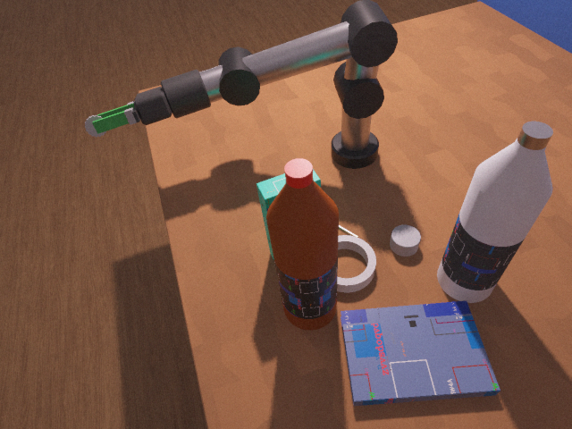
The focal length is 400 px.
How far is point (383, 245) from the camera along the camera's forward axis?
2.390 feet

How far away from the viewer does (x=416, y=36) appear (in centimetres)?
120.2

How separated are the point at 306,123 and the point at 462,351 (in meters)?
0.614

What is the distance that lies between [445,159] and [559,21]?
23.77 inches

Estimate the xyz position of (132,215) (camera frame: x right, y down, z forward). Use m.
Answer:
(-0.677, 0.006, 1.772)

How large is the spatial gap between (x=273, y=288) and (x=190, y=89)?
39.1cm

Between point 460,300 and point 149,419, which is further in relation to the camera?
point 149,419

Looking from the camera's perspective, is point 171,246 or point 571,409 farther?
point 171,246

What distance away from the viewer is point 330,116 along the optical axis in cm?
98.6

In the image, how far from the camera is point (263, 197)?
584 millimetres

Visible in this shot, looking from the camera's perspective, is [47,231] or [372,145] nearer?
[372,145]

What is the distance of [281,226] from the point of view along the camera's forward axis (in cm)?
46.1

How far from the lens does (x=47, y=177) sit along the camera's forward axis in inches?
78.27

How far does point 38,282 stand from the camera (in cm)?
158.3

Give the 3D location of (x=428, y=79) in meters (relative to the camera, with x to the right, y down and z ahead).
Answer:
(0.374, -0.355, 1.053)

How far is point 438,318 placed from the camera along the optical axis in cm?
61.0

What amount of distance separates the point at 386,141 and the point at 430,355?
1.629 ft
